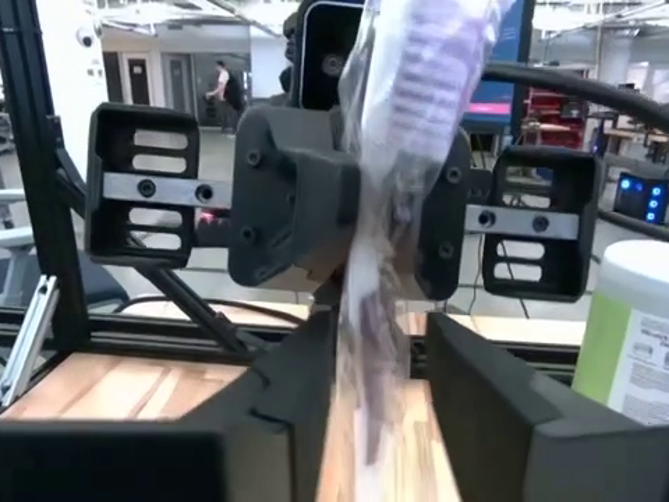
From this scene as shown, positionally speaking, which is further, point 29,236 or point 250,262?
point 29,236

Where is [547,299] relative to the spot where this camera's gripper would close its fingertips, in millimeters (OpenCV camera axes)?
(69, 0, 60)

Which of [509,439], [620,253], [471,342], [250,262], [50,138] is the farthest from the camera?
[50,138]

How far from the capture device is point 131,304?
0.688 m

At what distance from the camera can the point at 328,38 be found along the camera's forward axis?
0.180m

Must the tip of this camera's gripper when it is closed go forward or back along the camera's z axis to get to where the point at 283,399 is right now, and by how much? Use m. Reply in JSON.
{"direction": "back", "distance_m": 0.045}

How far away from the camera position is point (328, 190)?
10.0cm

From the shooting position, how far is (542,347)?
57.9 centimetres

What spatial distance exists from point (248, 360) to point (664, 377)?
1.380 feet

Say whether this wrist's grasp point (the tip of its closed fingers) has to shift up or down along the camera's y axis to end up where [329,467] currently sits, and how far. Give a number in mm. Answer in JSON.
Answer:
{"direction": "down", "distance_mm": 182}

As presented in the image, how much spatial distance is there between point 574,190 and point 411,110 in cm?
12.2

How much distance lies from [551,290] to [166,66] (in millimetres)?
5152

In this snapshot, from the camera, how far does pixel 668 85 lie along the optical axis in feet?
14.591

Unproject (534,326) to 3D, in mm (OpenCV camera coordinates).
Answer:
(290, 110, 651)

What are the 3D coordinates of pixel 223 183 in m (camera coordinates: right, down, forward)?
(-0.040, -0.025, 0.164)

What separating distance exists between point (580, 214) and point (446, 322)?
0.105 meters

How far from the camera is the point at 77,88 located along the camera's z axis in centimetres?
348.3

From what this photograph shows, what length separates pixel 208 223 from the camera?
0.571ft

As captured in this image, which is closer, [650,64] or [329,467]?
[329,467]

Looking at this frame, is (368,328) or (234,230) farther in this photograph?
(234,230)

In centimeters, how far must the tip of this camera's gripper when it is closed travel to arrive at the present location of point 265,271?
5.2

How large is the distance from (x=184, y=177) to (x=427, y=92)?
0.115 meters

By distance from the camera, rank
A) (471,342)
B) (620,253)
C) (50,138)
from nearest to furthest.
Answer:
1. (471,342)
2. (620,253)
3. (50,138)

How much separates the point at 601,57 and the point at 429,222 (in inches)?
216.90

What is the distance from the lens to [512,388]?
0.066m

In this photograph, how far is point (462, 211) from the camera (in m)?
0.155

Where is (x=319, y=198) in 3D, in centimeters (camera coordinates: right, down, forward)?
(-0.3, -1.2, 10.5)
